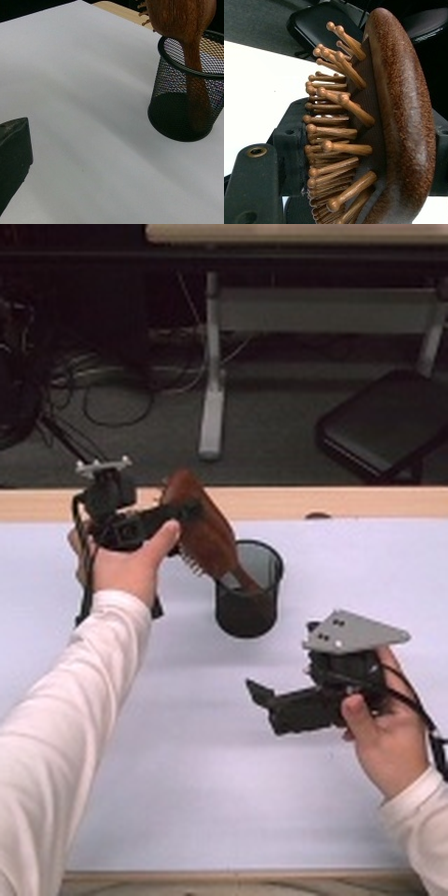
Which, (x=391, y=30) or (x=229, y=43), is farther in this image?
(x=229, y=43)

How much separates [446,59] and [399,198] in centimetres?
130.9

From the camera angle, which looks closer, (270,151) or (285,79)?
(270,151)

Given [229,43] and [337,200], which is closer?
[337,200]

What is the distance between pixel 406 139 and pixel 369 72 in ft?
0.110

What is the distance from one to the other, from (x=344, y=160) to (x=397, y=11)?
1357 mm

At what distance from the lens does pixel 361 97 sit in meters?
0.088

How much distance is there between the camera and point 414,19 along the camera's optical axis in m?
0.855

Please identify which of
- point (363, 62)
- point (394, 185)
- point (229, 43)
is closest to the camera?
point (394, 185)

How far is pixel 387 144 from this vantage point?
68 mm

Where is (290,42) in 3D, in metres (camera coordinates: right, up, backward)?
(-0.296, 0.451, -1.461)

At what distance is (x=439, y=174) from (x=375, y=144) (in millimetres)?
30

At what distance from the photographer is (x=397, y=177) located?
62mm

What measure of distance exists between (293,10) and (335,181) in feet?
5.864

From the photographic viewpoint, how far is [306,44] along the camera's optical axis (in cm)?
85.2

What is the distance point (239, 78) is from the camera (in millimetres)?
307

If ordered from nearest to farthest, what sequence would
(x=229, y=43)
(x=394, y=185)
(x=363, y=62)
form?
(x=394, y=185)
(x=363, y=62)
(x=229, y=43)

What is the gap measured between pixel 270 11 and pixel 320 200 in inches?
64.86

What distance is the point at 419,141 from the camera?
6.2 cm

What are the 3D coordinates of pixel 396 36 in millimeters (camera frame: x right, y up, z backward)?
(22, 27, -79)

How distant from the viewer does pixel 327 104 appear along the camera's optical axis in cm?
9.7

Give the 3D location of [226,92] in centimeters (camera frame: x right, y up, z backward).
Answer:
(-13.3, 2.4, -27.5)

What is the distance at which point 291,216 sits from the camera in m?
0.224
